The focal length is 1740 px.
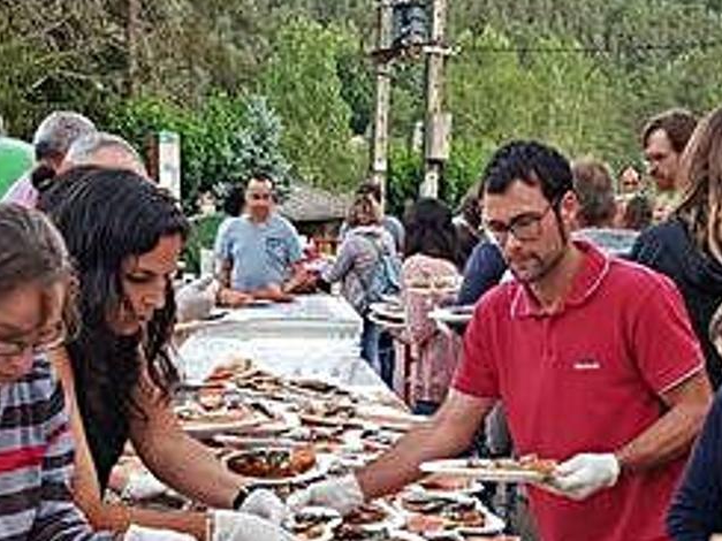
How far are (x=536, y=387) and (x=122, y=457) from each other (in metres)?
1.00

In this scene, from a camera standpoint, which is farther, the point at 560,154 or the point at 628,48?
the point at 628,48

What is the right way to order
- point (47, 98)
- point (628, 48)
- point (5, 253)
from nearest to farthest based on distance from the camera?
point (5, 253) → point (47, 98) → point (628, 48)

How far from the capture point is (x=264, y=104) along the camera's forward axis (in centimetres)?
2398

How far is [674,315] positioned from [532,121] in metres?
55.7

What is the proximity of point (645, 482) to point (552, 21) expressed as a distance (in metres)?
66.5

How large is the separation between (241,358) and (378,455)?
7.28 ft

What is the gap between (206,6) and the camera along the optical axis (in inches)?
1018

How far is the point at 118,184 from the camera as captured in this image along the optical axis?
2586 millimetres

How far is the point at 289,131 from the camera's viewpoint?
51.5m

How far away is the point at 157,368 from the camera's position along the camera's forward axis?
2.84m

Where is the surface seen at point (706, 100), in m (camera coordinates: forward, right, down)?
(58.74, 11.70, -5.75)

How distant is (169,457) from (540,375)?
664 mm

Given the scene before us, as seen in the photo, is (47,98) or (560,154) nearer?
(560,154)

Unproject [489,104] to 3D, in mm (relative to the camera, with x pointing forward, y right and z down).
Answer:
(57233, 4240, -5472)

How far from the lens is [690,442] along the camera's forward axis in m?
2.78

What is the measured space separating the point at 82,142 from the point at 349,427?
966 mm

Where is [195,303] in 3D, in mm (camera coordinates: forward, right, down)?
(5736, -544, 108)

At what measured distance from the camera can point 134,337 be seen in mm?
2678

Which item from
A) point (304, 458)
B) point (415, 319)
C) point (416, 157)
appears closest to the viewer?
point (304, 458)

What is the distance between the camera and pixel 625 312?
9.24 feet

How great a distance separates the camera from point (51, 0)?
21091mm

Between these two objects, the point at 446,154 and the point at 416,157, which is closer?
the point at 446,154
